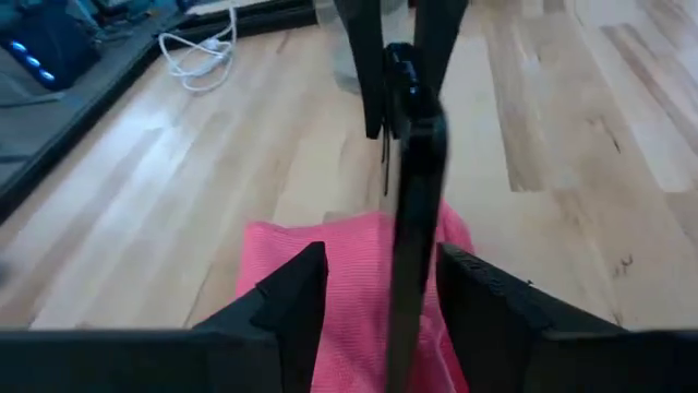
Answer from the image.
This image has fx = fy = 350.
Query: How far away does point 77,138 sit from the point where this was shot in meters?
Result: 0.487 m.
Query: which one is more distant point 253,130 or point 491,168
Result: Point 253,130.
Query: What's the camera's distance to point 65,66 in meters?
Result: 3.420 m.
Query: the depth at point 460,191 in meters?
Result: 0.268 m.
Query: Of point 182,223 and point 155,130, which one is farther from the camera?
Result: Point 155,130.
